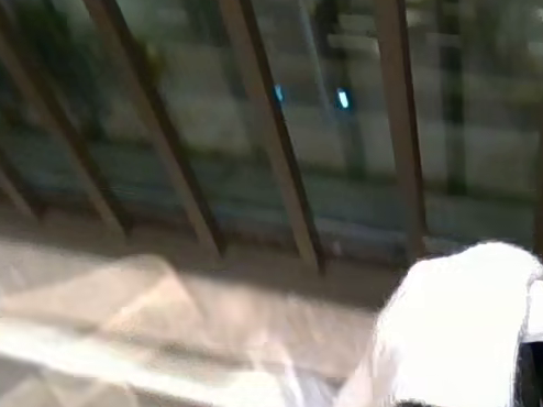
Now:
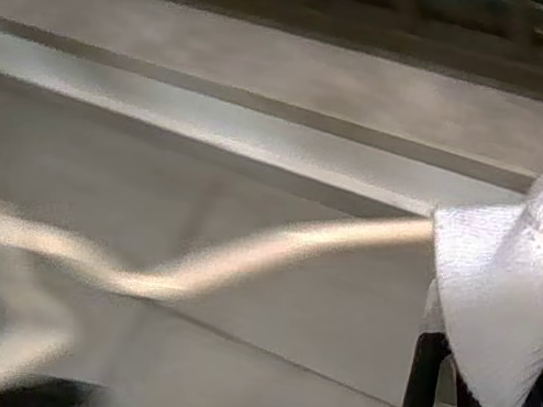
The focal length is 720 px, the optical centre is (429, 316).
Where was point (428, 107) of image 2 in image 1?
[239, 319]
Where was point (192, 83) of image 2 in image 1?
[12, 313]
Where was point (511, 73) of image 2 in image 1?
[310, 284]
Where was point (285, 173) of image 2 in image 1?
[118, 385]
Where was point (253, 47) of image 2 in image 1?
[72, 276]
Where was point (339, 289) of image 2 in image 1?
out of view
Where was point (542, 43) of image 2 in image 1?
[334, 257]
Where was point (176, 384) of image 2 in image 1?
out of view
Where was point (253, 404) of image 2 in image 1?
out of view
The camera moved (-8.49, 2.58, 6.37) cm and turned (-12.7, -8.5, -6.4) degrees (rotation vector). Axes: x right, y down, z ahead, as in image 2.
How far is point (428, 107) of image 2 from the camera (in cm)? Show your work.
Same point in image 1: (239, 319)
Lens distortion: small
Corrected for the turn = (239, 319) rotated by (12.7, 8.5, 6.4) degrees = (356, 144)
Disparity in x = 356 − 428 = -72 px
Pixels from centre = 356 − 429 = -73 px
Depth = (focal length × move right − pixels from centre × move ahead) / disparity = (720 × (-8.49) − (-73) × 6.37) / (-72) = (-6112.8 − (-465.01)) / (-72) = -5647.79 / (-72) = 78.4 cm
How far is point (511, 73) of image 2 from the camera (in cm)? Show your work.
Same point in image 1: (310, 284)
Lens distortion: small
Corrected for the turn = (310, 284) rotated by (12.7, 8.5, 6.4) degrees = (429, 114)
Disparity in x = 429 − 511 = -82 px
Pixels from centre = 429 − 429 = 0 px
Depth = (focal length × move right − pixels from centre × move ahead) / disparity = (720 × (-8.49) − 0 × 6.37) / (-82) = (-6112.8 − 0) / (-82) = -6112.8 / (-82) = 74.5 cm
